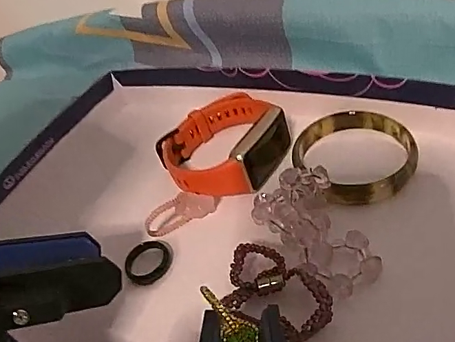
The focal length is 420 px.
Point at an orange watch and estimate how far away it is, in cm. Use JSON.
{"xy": [255, 156], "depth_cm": 19.6}
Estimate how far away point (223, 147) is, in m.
0.235
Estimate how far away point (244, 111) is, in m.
0.238
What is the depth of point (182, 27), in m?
0.331
